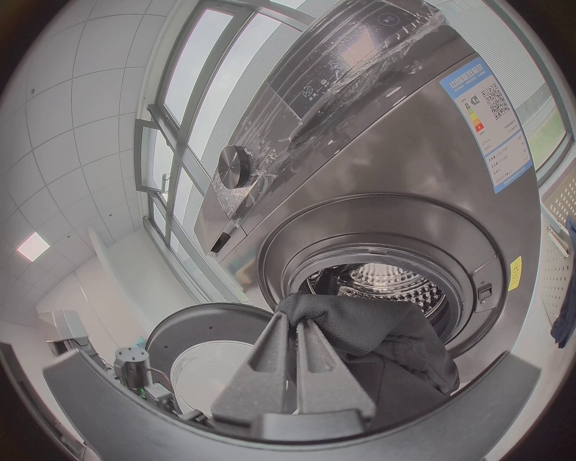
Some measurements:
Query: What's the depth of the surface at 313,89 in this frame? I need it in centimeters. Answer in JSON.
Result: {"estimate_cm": 10.9}
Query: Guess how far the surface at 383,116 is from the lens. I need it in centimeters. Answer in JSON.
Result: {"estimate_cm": 9.9}
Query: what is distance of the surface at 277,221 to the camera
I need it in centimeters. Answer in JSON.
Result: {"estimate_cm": 21.5}
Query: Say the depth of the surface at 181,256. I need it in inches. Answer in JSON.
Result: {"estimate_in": 120.2}
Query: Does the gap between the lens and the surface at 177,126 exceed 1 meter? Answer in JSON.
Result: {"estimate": true}
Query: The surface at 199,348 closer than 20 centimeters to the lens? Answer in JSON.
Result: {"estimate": false}
